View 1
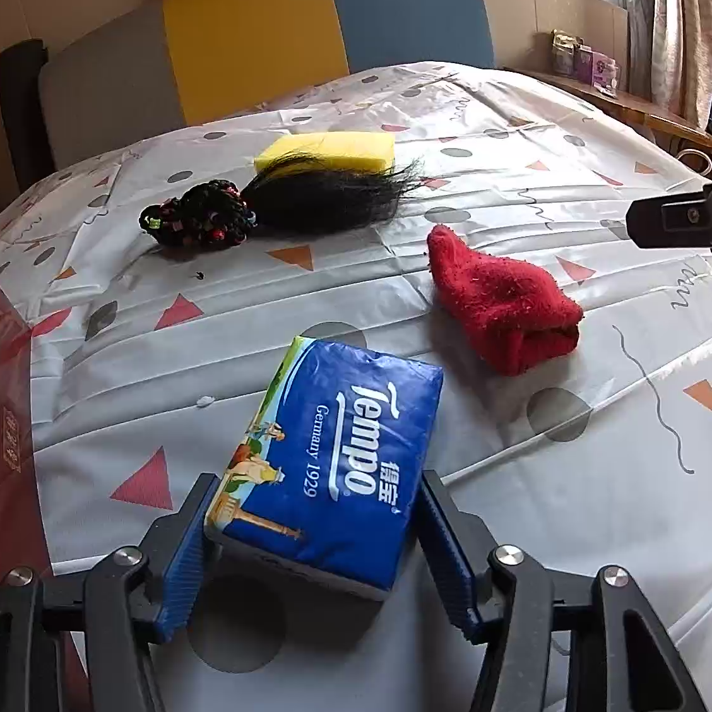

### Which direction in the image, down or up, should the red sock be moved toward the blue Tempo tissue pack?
down

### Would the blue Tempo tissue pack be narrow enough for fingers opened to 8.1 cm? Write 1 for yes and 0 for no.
1

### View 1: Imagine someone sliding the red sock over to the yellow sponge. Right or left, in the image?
left

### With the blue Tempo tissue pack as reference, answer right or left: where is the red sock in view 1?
right

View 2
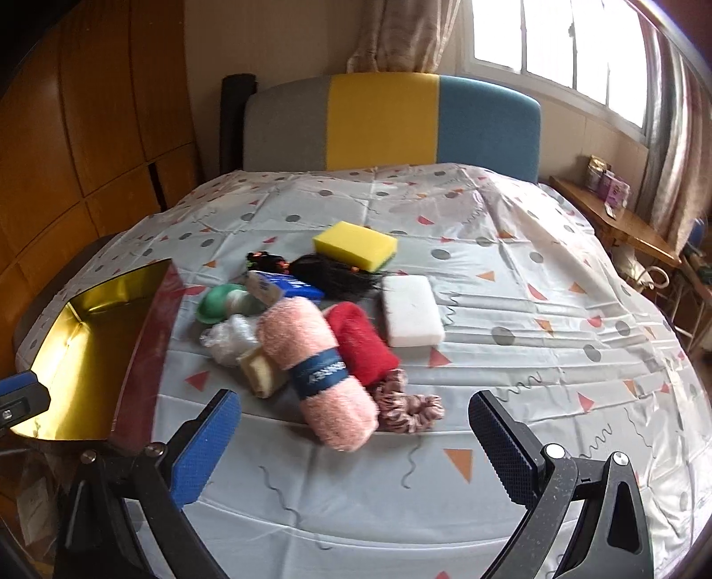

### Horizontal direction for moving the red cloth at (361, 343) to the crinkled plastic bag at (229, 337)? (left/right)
left

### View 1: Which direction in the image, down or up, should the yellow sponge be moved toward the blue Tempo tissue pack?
down

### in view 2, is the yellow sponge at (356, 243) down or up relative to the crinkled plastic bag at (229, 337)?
up

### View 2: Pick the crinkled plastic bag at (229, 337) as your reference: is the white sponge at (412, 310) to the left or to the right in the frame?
right

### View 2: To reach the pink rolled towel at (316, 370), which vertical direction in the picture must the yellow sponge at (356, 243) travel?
down

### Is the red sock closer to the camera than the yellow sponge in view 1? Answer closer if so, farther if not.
closer

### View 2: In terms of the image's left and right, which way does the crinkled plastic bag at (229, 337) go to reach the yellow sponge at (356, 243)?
right

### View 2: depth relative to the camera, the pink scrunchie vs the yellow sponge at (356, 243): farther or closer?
closer

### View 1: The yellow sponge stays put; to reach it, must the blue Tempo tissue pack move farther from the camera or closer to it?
farther

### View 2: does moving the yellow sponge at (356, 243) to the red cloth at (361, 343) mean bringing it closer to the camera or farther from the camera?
closer

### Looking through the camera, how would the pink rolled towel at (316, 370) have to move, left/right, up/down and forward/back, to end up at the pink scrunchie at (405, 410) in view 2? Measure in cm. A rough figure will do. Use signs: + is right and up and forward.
[7, -4, 1]

